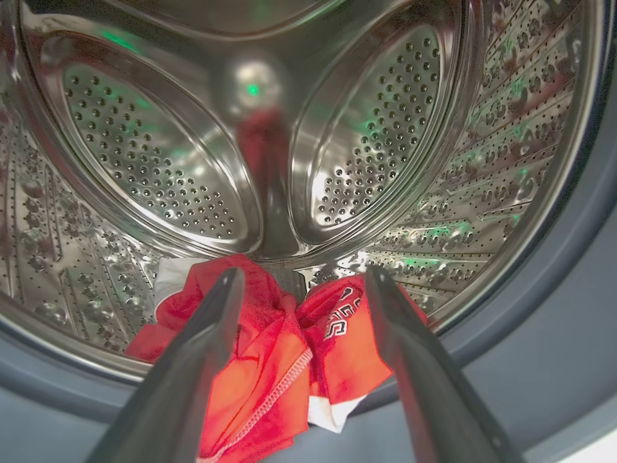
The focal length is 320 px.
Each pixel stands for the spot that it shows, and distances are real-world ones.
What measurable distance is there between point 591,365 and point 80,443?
235mm

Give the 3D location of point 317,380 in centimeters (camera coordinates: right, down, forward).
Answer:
(0.6, 8.1, 17.2)

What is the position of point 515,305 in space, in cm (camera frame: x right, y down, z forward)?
(9.3, 3.3, 14.0)

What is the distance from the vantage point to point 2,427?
142mm

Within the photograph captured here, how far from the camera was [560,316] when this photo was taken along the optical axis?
0.120m

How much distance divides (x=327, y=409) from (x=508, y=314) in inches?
4.08

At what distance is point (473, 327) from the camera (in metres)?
0.159

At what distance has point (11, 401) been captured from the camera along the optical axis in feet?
0.502

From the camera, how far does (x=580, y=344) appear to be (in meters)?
0.112

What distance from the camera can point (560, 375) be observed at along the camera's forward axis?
11.5cm

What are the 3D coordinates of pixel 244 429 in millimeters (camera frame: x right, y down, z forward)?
(-33, 103, 162)

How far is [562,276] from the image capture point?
12.1 centimetres

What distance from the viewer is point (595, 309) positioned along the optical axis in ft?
0.355

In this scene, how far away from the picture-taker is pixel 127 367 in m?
0.209
